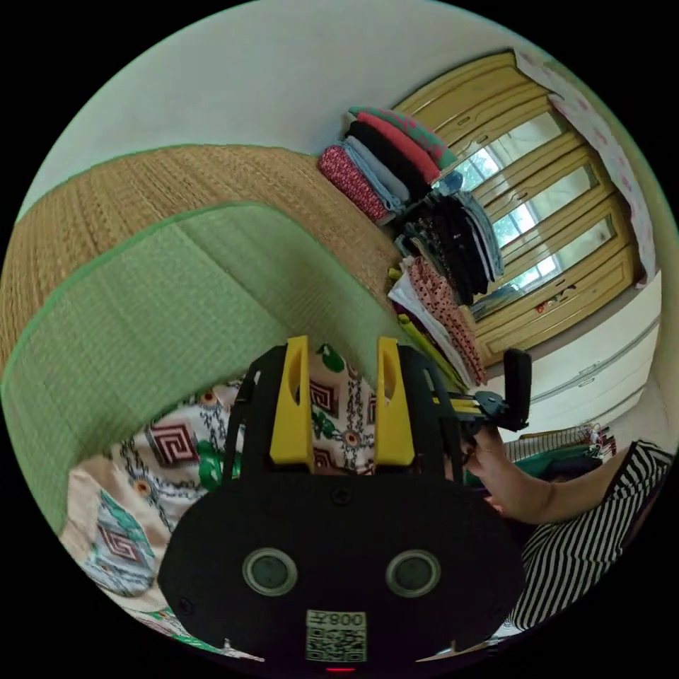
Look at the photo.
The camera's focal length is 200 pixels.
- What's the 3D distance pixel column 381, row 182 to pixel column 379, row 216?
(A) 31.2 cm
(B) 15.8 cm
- B
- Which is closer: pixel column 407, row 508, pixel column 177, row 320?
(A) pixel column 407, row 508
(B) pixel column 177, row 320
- A
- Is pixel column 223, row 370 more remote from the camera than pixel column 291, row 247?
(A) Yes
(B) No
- B
